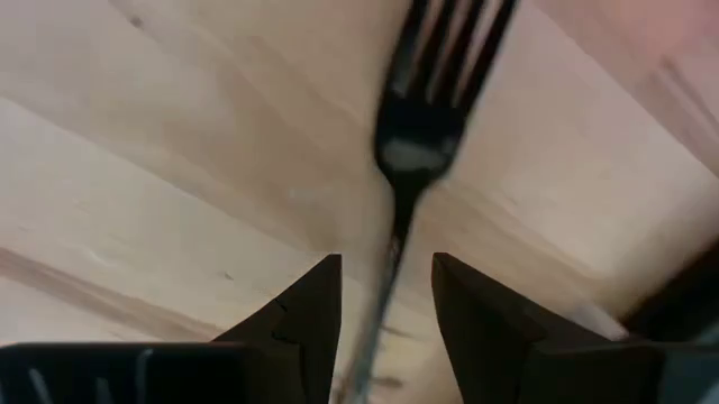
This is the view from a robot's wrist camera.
Check whether the end effector's approach axis comes within 0.8 inches of the dark fork at (421, 124).
no
